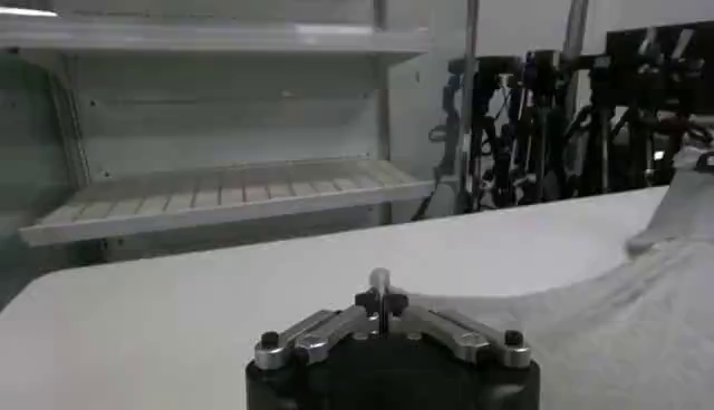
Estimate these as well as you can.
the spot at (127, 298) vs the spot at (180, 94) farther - The spot at (180, 94)
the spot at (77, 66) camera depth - 95.6 cm
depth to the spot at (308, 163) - 120.2 cm
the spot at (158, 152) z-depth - 107.3 cm
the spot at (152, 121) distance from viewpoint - 104.7 cm
